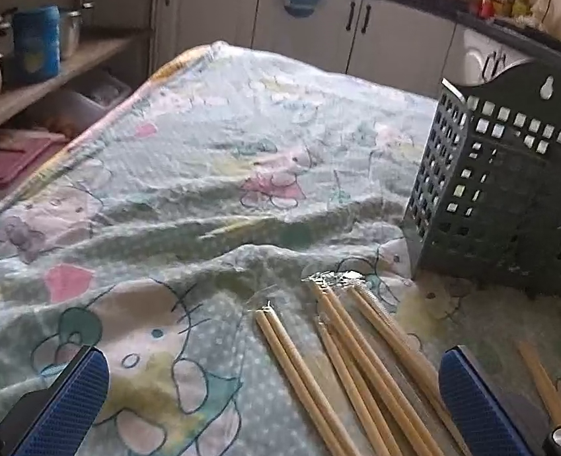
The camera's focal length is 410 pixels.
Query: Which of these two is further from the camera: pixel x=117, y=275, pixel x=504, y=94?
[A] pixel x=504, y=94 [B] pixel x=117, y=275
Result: A
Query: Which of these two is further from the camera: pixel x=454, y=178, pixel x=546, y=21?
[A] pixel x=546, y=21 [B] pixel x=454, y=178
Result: A
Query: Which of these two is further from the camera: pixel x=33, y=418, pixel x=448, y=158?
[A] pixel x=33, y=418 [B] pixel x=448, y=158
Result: B
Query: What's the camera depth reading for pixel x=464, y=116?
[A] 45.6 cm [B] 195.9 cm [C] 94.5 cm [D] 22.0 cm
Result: D
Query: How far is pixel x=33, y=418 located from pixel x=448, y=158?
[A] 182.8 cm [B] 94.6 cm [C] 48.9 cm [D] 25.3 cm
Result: D
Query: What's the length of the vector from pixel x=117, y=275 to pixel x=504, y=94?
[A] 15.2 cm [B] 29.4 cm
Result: B
